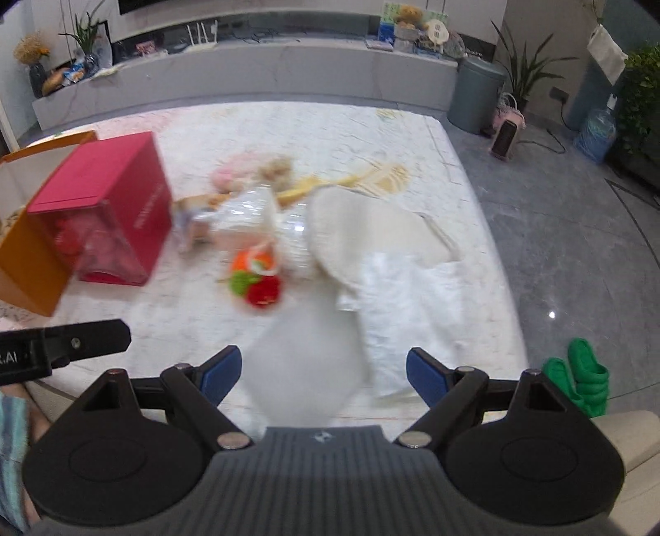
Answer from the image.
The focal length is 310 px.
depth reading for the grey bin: 1194 millimeters
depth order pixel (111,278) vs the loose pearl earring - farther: no loose pearl earring visible
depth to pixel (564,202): 1100 millimeters
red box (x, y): (107,205)
